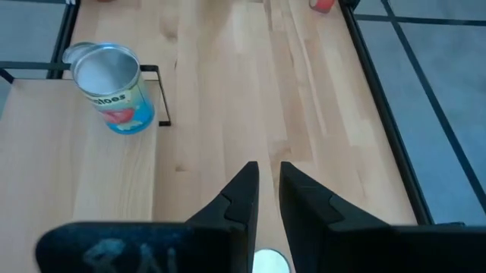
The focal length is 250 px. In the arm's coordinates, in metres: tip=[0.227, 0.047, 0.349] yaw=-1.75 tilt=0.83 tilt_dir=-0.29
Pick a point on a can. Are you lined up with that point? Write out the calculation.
Can: pixel (105, 64)
Spot straight below the gripper: (223, 239)
Offset right in the image ≈ -0.147 m
Offset up in the image ≈ 0.157 m
Image right, in the arm's axes = (cos(yaw), sin(yaw)) = (cos(-1.75), sin(-1.75)) = (-0.178, -0.984)
Image up, in the arm's axes = (-sin(yaw), cos(yaw)) = (0.984, -0.178)
Move = offset right × image right + offset up × image up = -0.147 × (-0.178, -0.984) + 0.157 × (0.984, -0.178) = (0.181, 0.117) m
Goal = tip + move = (0.227, 0.047) + (0.181, 0.117) = (0.408, 0.164) m
Length of the move = √(0.181² + 0.117²) = 0.216 m
Lined up (within 0.02 m)? 0.216 ≥ 0.02, so no
